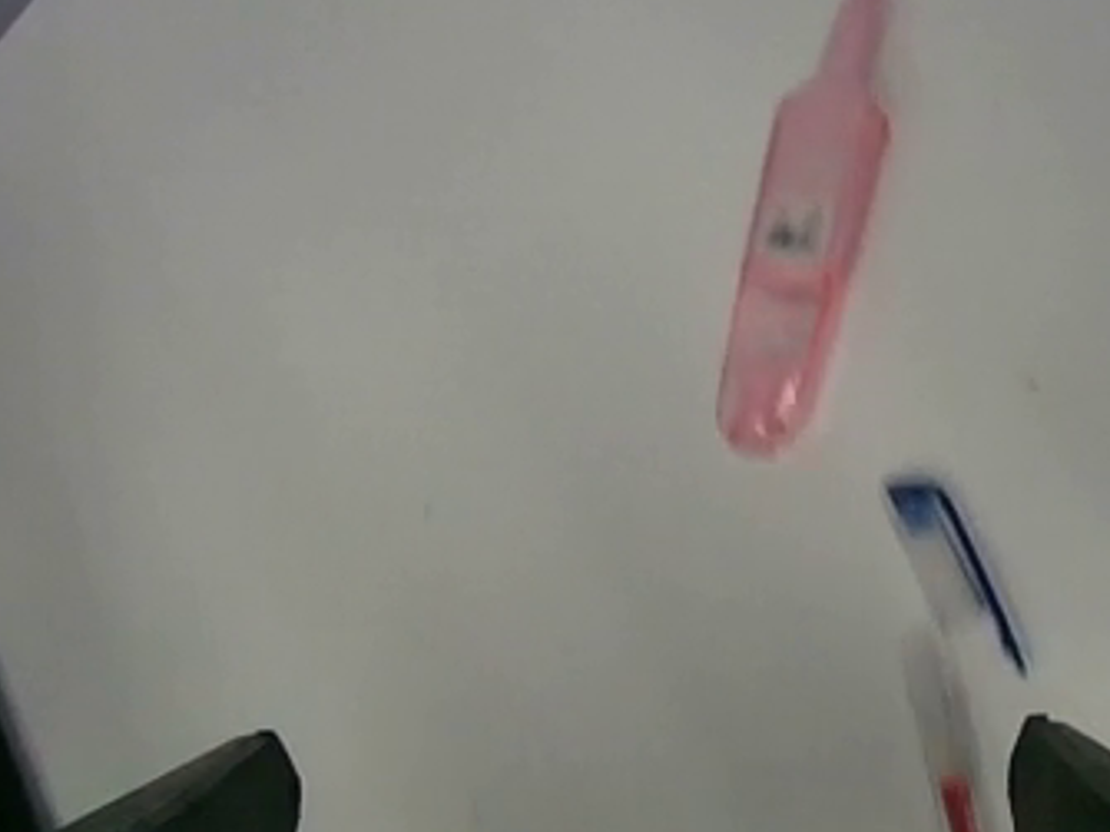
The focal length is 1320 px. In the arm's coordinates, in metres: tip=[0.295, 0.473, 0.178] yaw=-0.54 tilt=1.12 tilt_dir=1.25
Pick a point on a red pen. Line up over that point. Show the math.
Red pen: at (936, 691)
Going straight down, the gripper lands at: (959, 795)
Error right in the image ≈ -0.004 m
Error up in the image ≈ 0.022 m
Image right, in the arm's axes = (cos(yaw), sin(yaw)) = (cos(-0.54), sin(-0.54)) = (0.858, -0.514)
Image up, in the arm's axes = (-sin(yaw), cos(yaw)) = (0.514, 0.858)
Move = error right × image right + error up × image up = -0.004 × (0.858, -0.514) + 0.022 × (0.514, 0.858) = (0.008, 0.021) m
Goal = tip + move = (0.295, 0.473) + (0.008, 0.021) = (0.303, 0.494) m
Length of the move = √(0.008² + 0.021²) = 0.022 m
Lined up before the move (within 0.02 m)? 0.022 ≥ 0.02, so no
